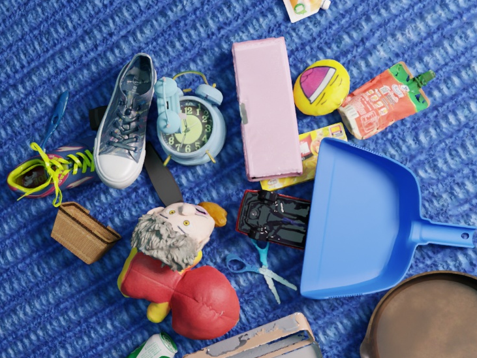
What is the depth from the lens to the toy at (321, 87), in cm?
96.1
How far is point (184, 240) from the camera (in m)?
0.930
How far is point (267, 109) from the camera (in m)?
0.952
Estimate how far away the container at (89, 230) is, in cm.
105.1
